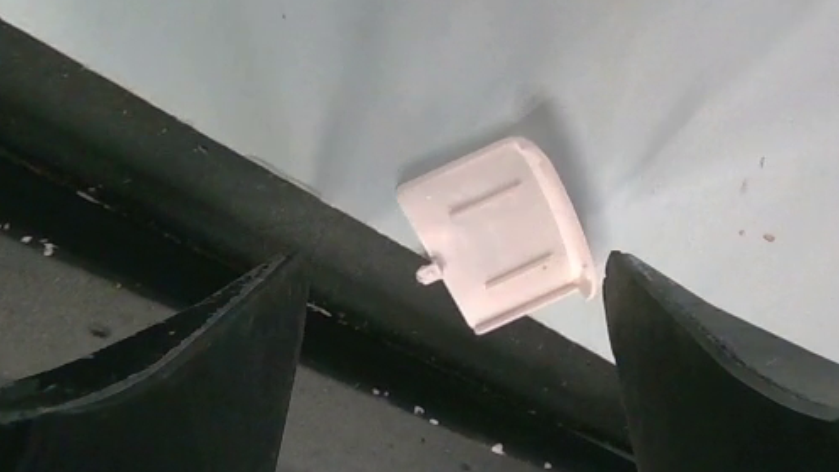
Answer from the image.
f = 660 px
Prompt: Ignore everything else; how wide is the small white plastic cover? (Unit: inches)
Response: 1.4 inches

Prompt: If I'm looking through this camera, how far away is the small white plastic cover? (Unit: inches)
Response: 6.3 inches

